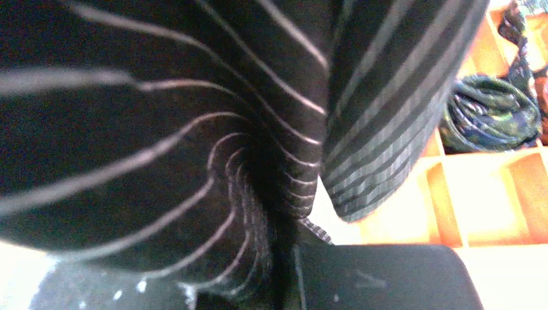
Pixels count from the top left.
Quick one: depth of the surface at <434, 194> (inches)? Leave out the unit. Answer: 11.1
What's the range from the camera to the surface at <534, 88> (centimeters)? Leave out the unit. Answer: 24.9
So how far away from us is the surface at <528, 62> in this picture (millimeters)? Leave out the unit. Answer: 252
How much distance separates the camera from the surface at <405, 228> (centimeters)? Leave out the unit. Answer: 28.6
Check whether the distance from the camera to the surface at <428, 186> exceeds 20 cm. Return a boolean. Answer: True
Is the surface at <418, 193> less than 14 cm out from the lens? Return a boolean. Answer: False
